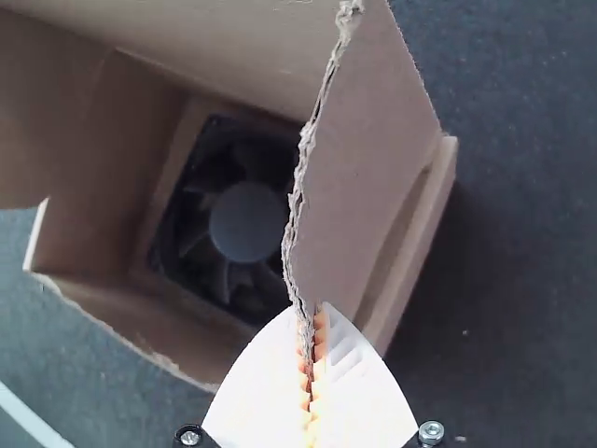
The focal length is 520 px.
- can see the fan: true
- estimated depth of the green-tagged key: no green-tagged key in this image
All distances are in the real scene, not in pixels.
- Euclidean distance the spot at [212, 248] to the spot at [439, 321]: 13cm
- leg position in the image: no leg in view
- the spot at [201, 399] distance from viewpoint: 31cm
